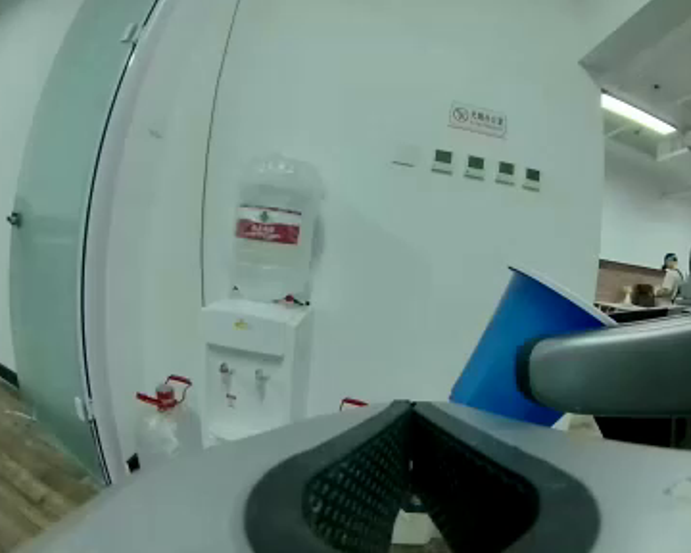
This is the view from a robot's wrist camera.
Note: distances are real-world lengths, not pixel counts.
What is the Euclidean distance between the point at (x=515, y=18) and the point at (x=357, y=179)? Reply in plain English. It's about 1.135 meters.
What is the Euclidean distance between the point at (x=609, y=346) and the point at (x=645, y=146)? Reply in plain English. It's about 5.539 meters.
What is the Euclidean distance between the point at (x=379, y=116) and the point at (x=438, y=229)? Reply in plain English. It's about 0.495 meters.
ok so the point at (x=609, y=346) and the point at (x=515, y=18), which one is further away from the camera in this shot
Reply in plain English. The point at (x=515, y=18) is further.
Depth-wise, which is further back, the point at (x=645, y=146) or the point at (x=438, y=229)? Reply in plain English. That's the point at (x=645, y=146).
